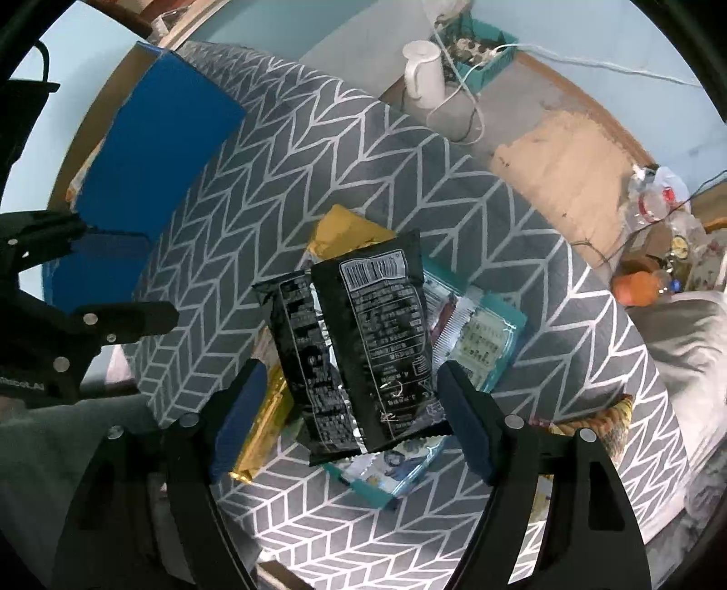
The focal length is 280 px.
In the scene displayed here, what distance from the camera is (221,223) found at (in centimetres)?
21.3

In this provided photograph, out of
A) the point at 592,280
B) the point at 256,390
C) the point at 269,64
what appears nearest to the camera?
the point at 256,390

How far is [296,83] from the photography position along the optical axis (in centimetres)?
19.5

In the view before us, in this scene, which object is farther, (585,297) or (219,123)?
(219,123)

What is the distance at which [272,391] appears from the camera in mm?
158

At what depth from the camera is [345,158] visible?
0.181 m

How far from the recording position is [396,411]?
0.395 feet

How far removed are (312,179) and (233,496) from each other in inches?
11.73

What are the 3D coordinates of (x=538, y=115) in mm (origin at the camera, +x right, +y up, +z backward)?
(702, 675, -713)

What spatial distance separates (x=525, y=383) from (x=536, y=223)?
0.327 feet

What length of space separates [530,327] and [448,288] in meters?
0.060

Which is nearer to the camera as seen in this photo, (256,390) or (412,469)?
(256,390)

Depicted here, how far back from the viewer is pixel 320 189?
186 millimetres

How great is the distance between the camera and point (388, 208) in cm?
17.1

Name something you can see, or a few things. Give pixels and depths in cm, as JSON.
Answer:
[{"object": "teal packet", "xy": [482, 336], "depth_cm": 14.3}, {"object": "yellow snack bar", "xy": [346, 232], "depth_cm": 16.0}, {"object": "black snack packet", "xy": [364, 350], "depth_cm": 12.2}]

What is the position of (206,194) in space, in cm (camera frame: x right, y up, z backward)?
(-13.1, 9.1, -22.0)

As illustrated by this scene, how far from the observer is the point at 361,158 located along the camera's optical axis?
177 millimetres
